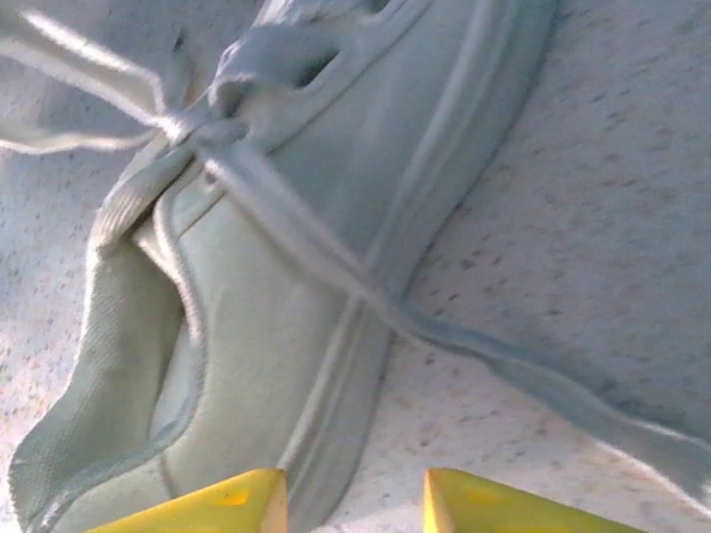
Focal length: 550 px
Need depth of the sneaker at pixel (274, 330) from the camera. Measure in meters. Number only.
0.143

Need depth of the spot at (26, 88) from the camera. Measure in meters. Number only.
0.346

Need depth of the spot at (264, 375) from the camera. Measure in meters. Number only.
0.145

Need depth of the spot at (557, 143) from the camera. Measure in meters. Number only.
0.180

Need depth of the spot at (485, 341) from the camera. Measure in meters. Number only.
0.178

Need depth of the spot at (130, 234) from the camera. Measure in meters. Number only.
0.146

